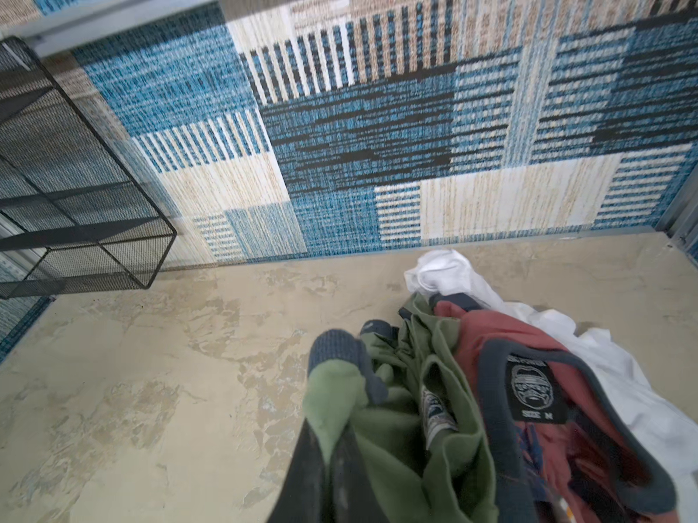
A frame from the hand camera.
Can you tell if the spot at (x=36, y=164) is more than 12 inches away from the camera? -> yes
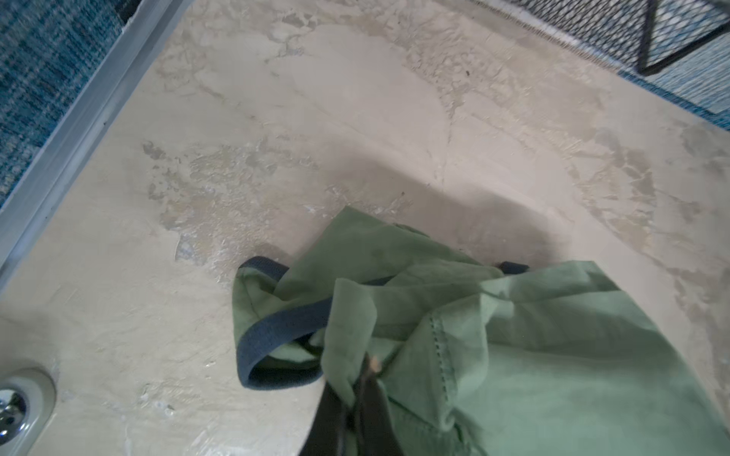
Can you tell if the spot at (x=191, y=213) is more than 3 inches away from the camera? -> yes
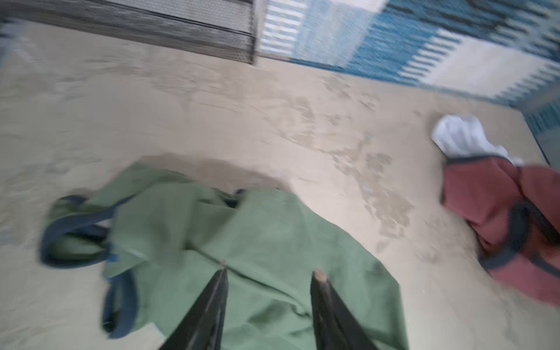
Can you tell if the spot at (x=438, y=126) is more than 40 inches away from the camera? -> no
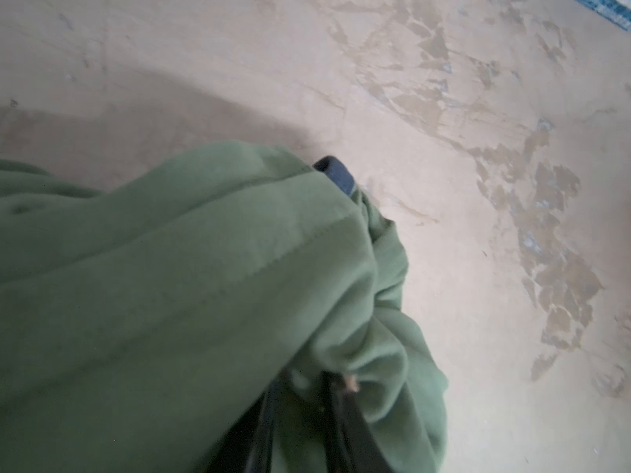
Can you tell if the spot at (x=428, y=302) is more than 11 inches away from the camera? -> no
